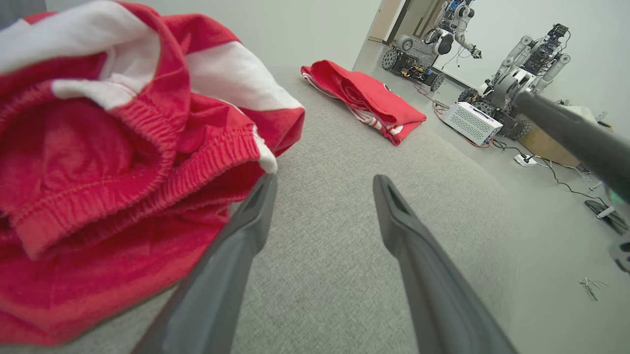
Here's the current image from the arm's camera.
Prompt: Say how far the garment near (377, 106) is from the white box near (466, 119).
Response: approximately 170.1 cm

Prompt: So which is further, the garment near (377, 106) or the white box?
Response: the white box

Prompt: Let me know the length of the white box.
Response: approximately 33.9 cm

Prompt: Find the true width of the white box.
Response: approximately 19.7 cm

